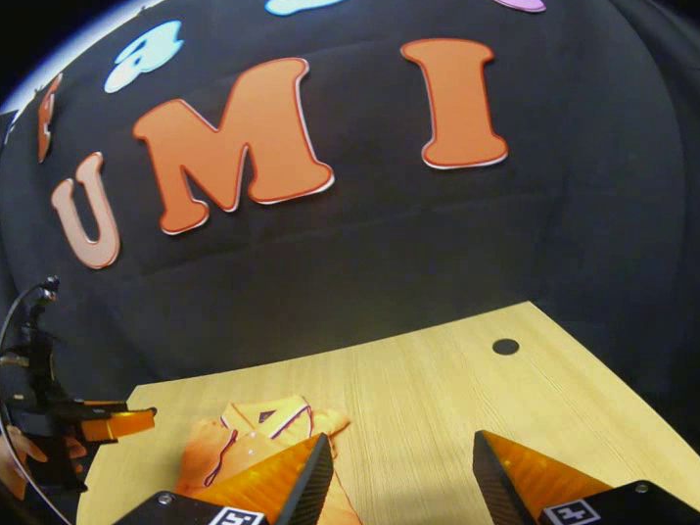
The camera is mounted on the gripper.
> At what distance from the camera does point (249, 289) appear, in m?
~0.625 m
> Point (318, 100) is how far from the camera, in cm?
~48.1 cm
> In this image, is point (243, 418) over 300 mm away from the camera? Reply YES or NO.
YES
